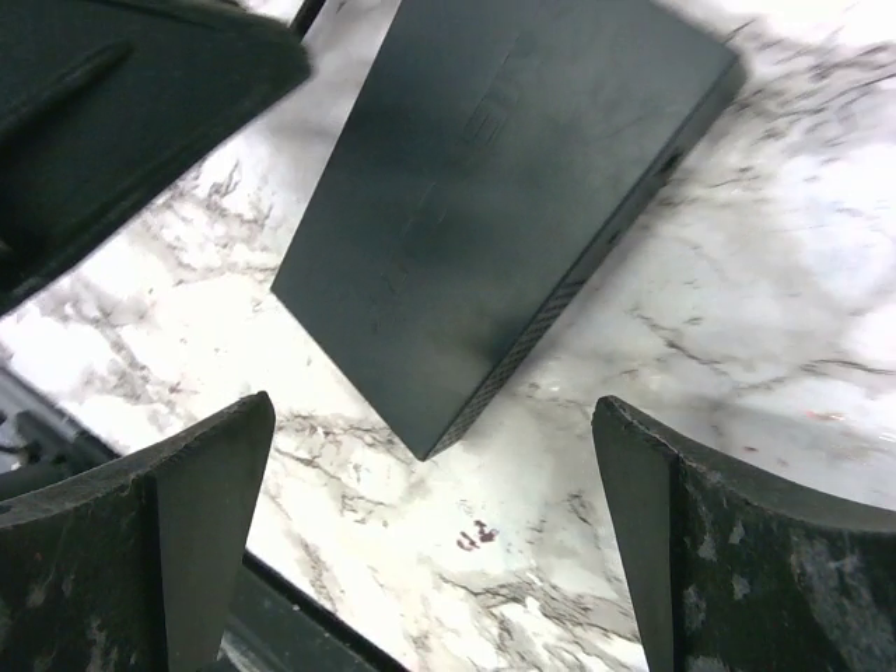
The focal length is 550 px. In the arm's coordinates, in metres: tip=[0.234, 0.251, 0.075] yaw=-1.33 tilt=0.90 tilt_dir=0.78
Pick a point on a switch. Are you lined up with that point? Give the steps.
Switch: pixel (476, 266)
Spot straight below the gripper: (523, 376)
Offset right in the image ≈ -0.007 m
Offset up in the image ≈ 0.039 m
Image right, in the arm's axes = (cos(yaw), sin(yaw)) = (cos(-1.33), sin(-1.33)) = (0.238, -0.971)
Image up, in the arm's axes = (-sin(yaw), cos(yaw)) = (0.971, 0.238)
Move = offset right × image right + offset up × image up = -0.007 × (0.238, -0.971) + 0.039 × (0.971, 0.238) = (0.036, 0.016) m
New position = tip + move = (0.234, 0.251) + (0.036, 0.016) = (0.270, 0.267) m
Distance to move = √(0.036² + 0.016²) = 0.039 m
Lined up (within 0.02 m)? 0.039 ≥ 0.02, so no
